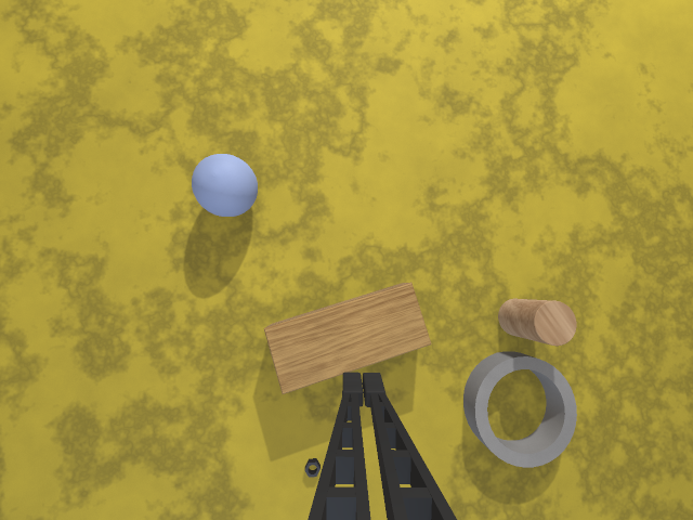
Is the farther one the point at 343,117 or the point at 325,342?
the point at 343,117

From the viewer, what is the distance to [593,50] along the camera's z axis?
34.7 cm

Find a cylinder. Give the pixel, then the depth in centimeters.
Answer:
[538, 321], 25.5 centimeters

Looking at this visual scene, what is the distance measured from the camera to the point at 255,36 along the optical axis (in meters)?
0.320

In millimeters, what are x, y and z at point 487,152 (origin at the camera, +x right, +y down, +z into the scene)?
(156, -119, 326)

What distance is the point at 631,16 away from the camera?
0.355 metres

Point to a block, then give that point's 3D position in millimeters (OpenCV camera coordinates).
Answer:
(345, 336), at (0, 67, 258)

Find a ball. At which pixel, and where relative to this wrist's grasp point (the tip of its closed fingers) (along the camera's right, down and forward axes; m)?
(224, 185), offset (-0.110, -0.123, 0.098)

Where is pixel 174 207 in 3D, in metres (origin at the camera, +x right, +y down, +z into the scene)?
(-0.172, -0.053, 0.297)

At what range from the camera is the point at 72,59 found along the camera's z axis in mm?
305

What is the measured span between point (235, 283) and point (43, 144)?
236 mm

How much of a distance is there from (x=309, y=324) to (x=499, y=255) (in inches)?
8.40

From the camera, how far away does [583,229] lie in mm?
325

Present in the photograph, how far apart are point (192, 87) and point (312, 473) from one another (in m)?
0.404

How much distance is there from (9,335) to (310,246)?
0.291 meters

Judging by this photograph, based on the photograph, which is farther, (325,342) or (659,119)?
(659,119)

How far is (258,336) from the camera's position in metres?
0.291

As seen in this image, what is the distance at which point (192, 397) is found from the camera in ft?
0.924

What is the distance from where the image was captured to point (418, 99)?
32.6 cm

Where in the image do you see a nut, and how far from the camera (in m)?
(309, 470), 0.279 m

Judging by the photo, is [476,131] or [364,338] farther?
[476,131]
